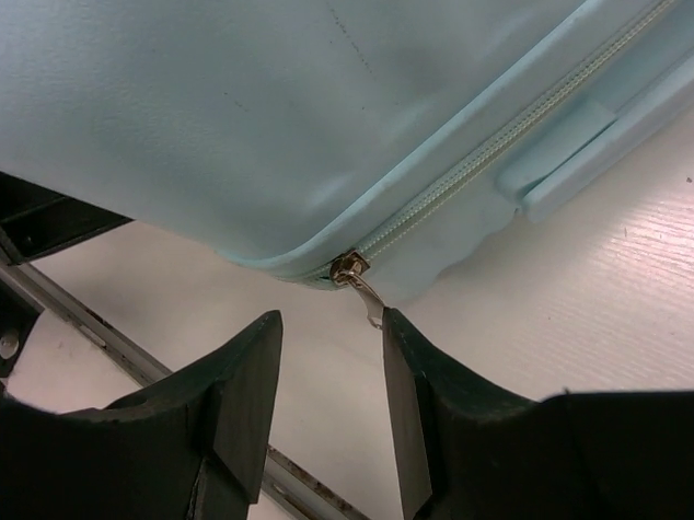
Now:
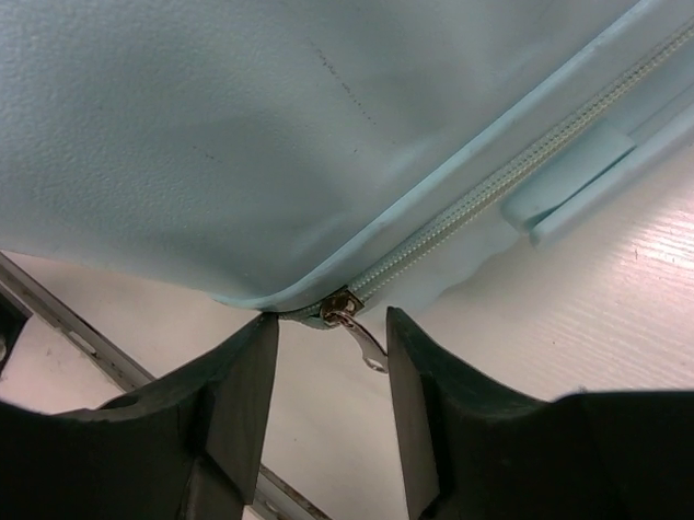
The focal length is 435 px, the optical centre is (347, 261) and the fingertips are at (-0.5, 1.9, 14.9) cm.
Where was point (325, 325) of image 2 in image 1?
[334, 286]
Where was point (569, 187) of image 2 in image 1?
[557, 157]
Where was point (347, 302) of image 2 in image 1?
[354, 263]
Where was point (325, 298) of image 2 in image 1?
[334, 260]
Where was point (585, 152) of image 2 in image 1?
[570, 124]
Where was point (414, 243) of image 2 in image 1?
[416, 206]
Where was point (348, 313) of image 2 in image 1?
[356, 273]
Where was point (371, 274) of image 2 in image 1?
[377, 236]
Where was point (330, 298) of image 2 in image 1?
[338, 260]
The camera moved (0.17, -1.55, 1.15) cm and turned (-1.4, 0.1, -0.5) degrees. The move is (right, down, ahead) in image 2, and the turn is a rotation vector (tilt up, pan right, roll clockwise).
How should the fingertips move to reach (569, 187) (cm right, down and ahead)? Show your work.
Same point in image 1: (557, 157)
Lens distortion: small
Without the rotation = (557, 157) rotated by (1.4, -0.1, 0.5) degrees = (558, 148)
Disparity in y = 148 - 187 = -39 px
Pixels from centre = 148 - 261 = -113 px
Depth = (focal length * move down - pixels from centre * move ahead) / disparity = (435 * (-1.55) - (-113) * 1.15) / (-39) = (-674.25 - (-129.95)) / (-39) = -544.3 / (-39) = 14.0 cm
Right of the camera = (x - centre x) * depth / focal length = (569 - 347) * 14.0 / 435 = 7.1 cm
Down from the camera = (y - centre y) * depth / focal length = (187 - 261) * 14.0 / 435 = -2.4 cm
Offset = (right, down, depth) - fingertips = (7.1, -2.4, 14.0) - (-0.5, 1.9, 14.9) = (7.6, -4.3, -0.9) cm
Between the fingers? no
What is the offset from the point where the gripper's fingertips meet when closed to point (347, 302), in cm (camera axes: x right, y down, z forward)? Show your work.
Same point in image 1: (354, 263)
Lens distortion: small
Without the rotation = (354, 263) rotated by (1.4, -0.1, 0.5) degrees = (353, 252)
Disparity in y = 252 - 302 = -50 px
Pixels from centre = 252 - 261 = -9 px
Depth = (focal length * move down - pixels from centre * move ahead) / disparity = (435 * (-1.55) - (-9) * 1.15) / (-50) = (-674.25 - (-10.35)) / (-50) = -663.9 / (-50) = 13.3 cm
Right of the camera = (x - centre x) * depth / focal length = (347 - 347) * 13.3 / 435 = 0.0 cm
Down from the camera = (y - centre y) * depth / focal length = (302 - 261) * 13.3 / 435 = 1.3 cm
Offset = (right, down, depth) - fingertips = (0.0, 1.3, 13.3) - (-0.5, 1.9, 14.9) = (0.5, -0.6, -1.6) cm
Between the fingers? maybe
